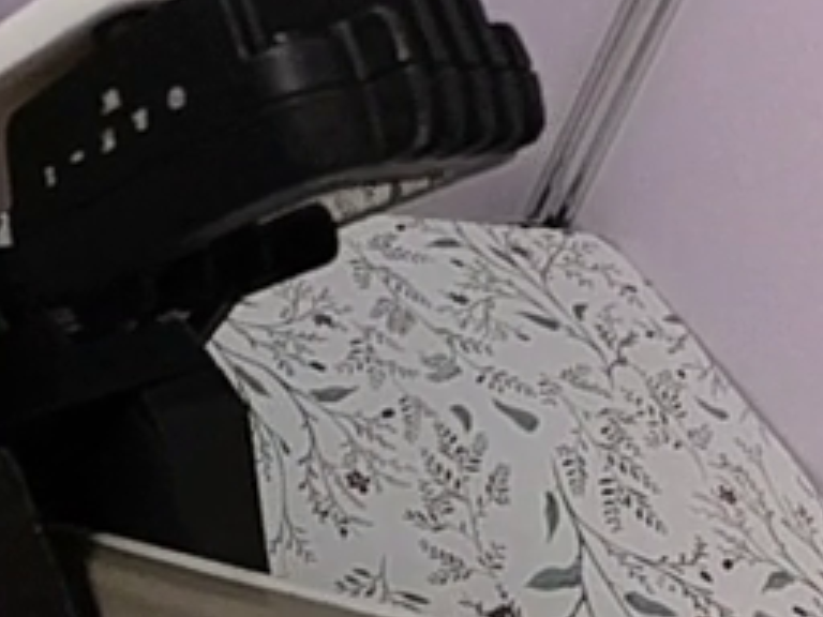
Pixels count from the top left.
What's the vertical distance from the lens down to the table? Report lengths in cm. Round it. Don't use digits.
Thirty-seven centimetres
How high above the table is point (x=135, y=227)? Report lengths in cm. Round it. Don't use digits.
Thirty-two centimetres
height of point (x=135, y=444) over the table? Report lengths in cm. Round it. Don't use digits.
Twenty-six centimetres
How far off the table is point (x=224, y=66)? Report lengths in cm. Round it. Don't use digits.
Thirty-three centimetres
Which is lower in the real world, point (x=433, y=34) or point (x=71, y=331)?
Point (x=71, y=331)
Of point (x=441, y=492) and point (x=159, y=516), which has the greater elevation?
Point (x=159, y=516)
